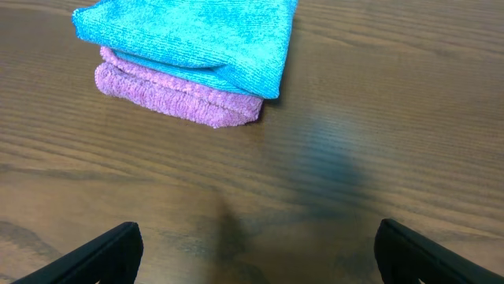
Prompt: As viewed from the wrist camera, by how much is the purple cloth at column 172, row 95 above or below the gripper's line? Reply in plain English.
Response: On the wrist cam picture, the purple cloth is away from where the fingers aim, vertically, by 1.3cm up.

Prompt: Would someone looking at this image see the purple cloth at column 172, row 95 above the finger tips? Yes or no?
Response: Yes.

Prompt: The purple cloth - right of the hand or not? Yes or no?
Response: no

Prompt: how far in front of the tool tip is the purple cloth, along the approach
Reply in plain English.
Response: For the fingertips to be even with the purple cloth, the arm must advance 14.0cm.

